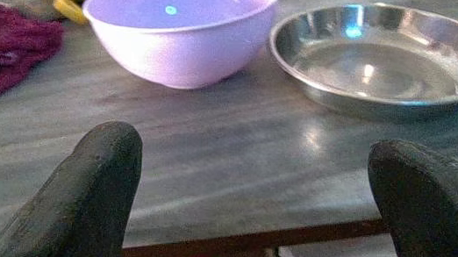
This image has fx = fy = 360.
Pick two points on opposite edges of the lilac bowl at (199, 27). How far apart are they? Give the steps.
Physical size ~ 11.7 cm
Opposite edges: (92, 27), (270, 27)
Size in pixels = 270 - 92 = 178 px
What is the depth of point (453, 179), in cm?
7.2
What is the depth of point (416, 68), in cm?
27.0
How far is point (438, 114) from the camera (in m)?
0.219
